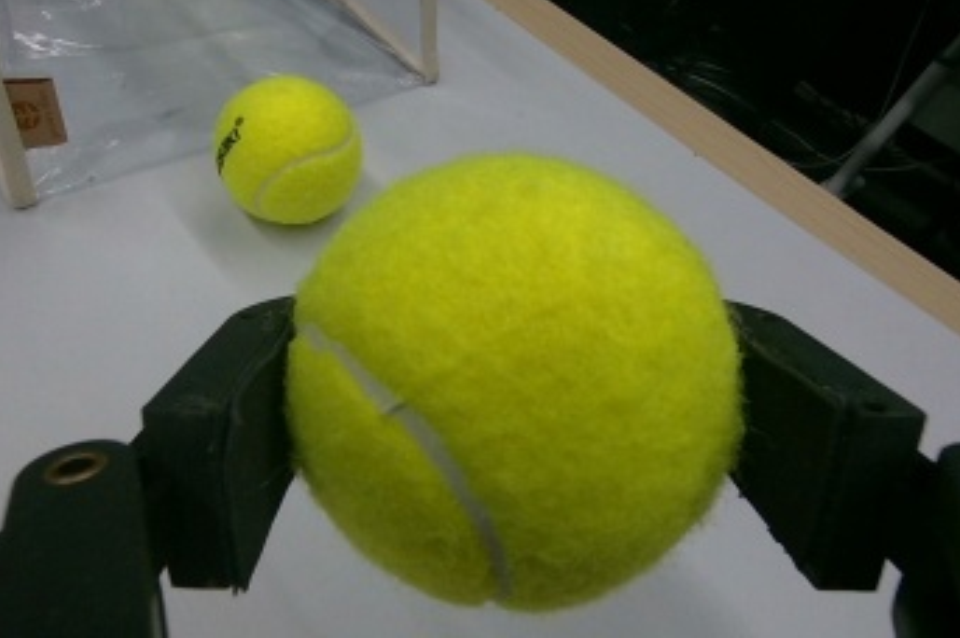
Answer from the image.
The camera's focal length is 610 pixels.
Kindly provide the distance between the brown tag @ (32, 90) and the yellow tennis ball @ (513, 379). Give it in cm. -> 26.9 centimeters.
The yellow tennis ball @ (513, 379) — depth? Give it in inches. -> 2.7 inches.
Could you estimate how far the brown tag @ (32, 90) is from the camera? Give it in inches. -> 9.7 inches.
